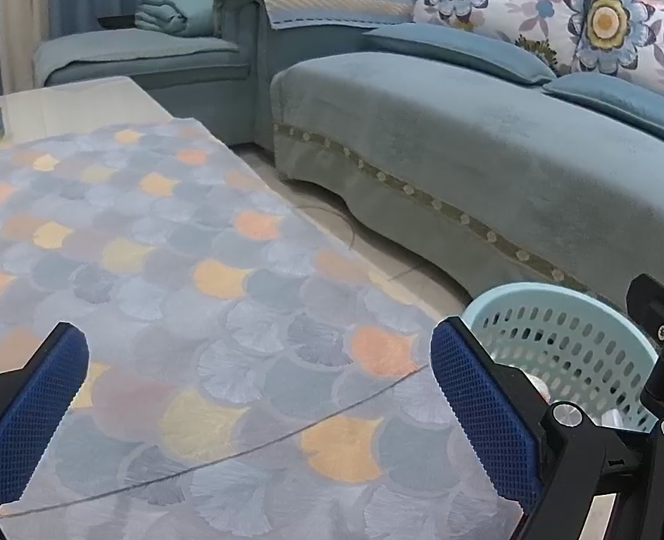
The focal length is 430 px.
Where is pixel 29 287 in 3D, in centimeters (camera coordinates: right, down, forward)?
(-25.0, 2.3, 30.0)

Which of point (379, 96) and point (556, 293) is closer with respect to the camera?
point (556, 293)

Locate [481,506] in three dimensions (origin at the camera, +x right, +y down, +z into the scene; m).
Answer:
(0.087, 0.133, 0.208)

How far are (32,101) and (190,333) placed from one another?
0.885m

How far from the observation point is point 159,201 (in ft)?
1.455

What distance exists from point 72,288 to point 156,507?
0.206m

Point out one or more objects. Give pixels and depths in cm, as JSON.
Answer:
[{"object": "table cloth", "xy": [134, 273], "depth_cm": 33.7}]

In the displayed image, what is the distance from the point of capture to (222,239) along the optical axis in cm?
39.6

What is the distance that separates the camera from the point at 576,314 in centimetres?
49.1

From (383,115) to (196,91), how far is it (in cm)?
69.6

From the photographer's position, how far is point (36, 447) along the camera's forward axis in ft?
0.238

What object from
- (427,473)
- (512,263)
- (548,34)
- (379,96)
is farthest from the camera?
(548,34)

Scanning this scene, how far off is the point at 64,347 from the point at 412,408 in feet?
0.717

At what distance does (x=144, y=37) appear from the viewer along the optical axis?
4.530 feet

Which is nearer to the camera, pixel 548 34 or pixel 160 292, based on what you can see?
pixel 160 292

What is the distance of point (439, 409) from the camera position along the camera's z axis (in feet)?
0.862

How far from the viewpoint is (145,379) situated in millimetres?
253

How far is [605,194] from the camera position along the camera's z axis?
642 mm
